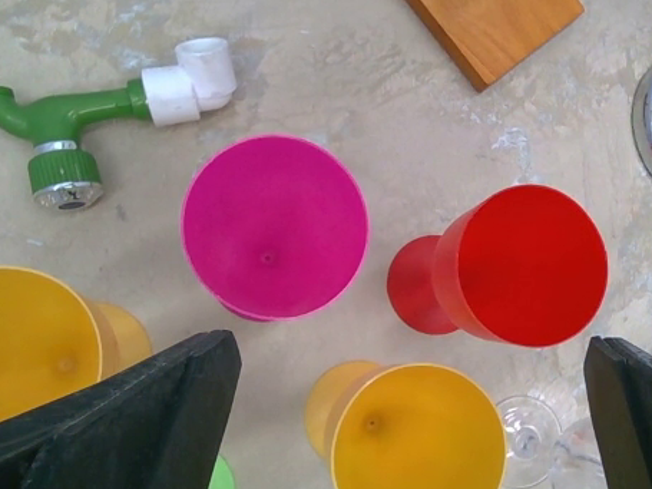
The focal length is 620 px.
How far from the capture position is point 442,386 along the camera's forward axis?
1.010 feet

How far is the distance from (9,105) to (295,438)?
0.278m

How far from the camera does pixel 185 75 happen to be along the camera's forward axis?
0.421 m

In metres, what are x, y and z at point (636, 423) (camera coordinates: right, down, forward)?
(0.056, 0.033, 0.103)

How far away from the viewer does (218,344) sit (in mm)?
143

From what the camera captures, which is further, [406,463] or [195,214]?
[406,463]

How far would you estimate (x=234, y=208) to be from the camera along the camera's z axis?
13.29 inches

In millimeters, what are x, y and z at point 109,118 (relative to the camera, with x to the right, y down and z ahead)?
(-138, -82, 435)

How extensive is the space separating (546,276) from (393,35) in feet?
0.809

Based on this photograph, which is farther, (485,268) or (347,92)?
(347,92)

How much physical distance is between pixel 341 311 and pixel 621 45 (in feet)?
1.126

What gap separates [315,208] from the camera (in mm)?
341

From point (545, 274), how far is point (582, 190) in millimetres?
185

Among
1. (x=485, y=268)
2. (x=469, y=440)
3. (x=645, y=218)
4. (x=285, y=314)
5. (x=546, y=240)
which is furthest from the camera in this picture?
(x=645, y=218)

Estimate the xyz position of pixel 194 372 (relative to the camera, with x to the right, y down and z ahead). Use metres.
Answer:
(-0.025, 0.025, 0.128)

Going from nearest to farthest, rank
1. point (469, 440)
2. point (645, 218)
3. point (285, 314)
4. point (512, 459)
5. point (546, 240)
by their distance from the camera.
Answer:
point (285, 314) → point (469, 440) → point (546, 240) → point (512, 459) → point (645, 218)

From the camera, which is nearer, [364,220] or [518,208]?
[364,220]

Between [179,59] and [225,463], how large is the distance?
0.871 ft

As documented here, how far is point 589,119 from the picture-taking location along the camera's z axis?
497 mm

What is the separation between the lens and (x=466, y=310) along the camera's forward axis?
0.959 feet

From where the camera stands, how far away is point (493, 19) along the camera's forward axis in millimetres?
476

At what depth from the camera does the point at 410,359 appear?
449mm

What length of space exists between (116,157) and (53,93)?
0.057 metres
